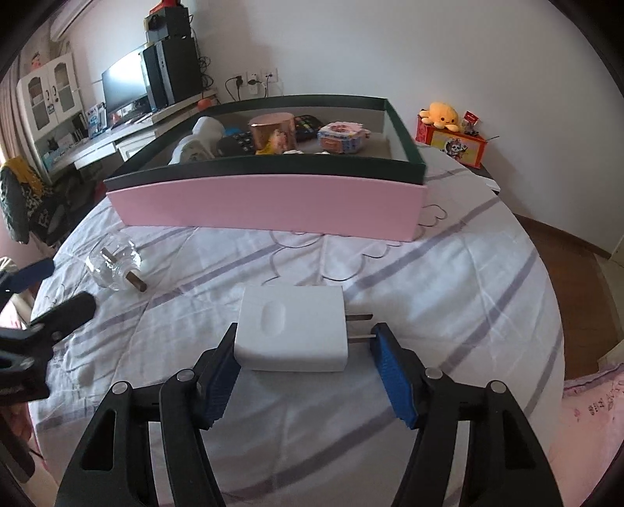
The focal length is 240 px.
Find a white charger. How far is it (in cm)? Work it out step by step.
Pixel: (289, 328)
Edge pixels: (237, 327), (346, 329)
Size in pixels = √((346 − 237)² + (329 − 327)²) = 109 px
Real size ≈ 4.8 cm
Distance = focal length × real size / size in pixels = 240 × 4.8 / 109 = 10.6 cm
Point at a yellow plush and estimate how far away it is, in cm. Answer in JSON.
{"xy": [440, 115], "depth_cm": 77.3}
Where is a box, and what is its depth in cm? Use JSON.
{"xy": [464, 148], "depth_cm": 83.4}
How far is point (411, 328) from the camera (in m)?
0.114
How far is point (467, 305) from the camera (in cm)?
11.9
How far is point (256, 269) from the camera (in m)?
0.150
